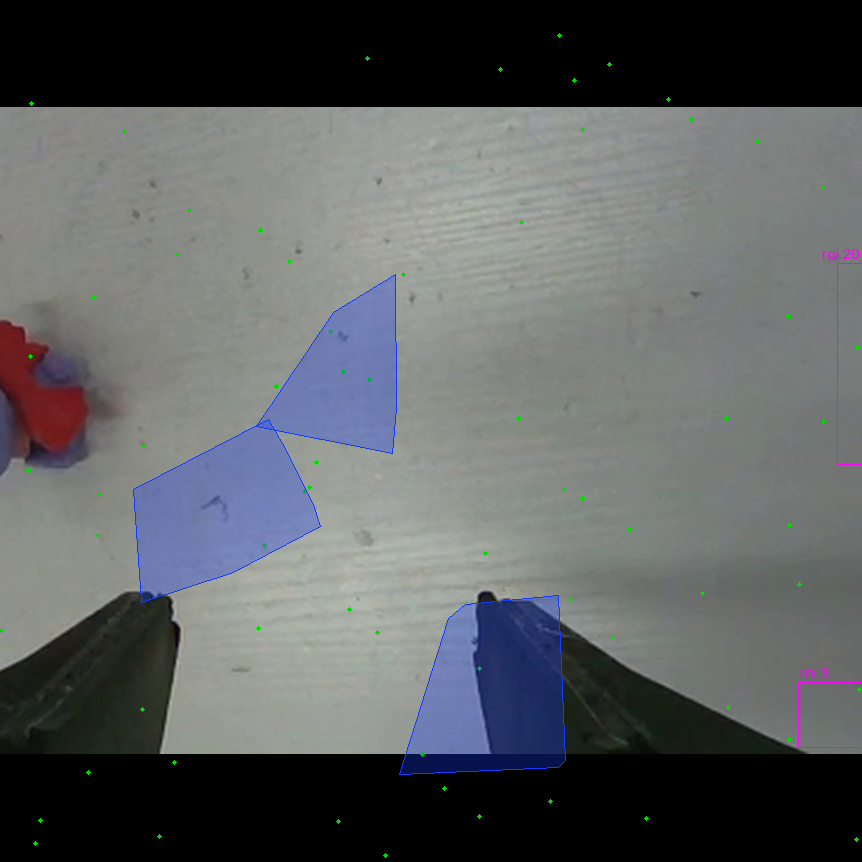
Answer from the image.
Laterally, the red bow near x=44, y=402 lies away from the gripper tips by 7 cm to the left.
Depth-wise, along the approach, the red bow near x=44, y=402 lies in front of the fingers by 9 cm.
